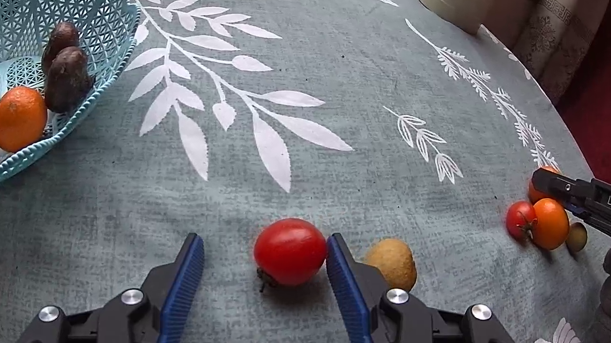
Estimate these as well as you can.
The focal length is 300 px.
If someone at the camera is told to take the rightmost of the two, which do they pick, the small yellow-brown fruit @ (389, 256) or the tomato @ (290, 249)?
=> the small yellow-brown fruit
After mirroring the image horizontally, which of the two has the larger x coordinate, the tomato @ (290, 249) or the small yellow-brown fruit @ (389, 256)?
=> the tomato
